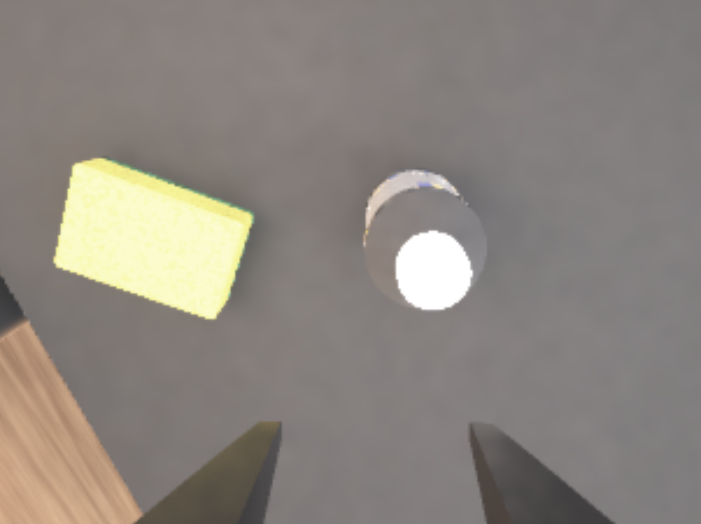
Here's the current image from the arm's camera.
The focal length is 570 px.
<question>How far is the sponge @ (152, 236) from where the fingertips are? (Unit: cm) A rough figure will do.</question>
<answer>20 centimeters</answer>
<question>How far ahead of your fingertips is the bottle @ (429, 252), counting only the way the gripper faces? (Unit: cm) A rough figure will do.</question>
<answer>8 centimeters</answer>
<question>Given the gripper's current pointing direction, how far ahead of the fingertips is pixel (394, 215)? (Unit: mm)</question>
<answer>106 millimeters</answer>
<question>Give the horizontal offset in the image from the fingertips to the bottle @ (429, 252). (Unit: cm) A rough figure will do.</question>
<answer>Right: 2 centimeters</answer>
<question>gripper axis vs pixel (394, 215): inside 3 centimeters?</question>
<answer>Nope</answer>
